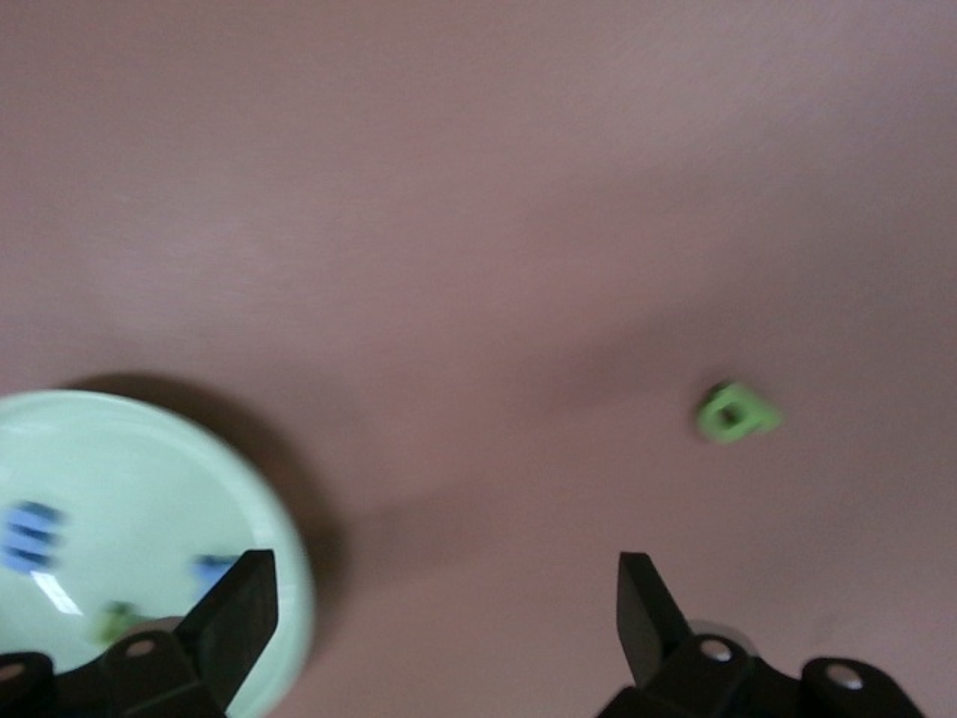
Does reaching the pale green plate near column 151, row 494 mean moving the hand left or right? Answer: left
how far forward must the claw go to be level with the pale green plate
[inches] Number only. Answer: 4.9
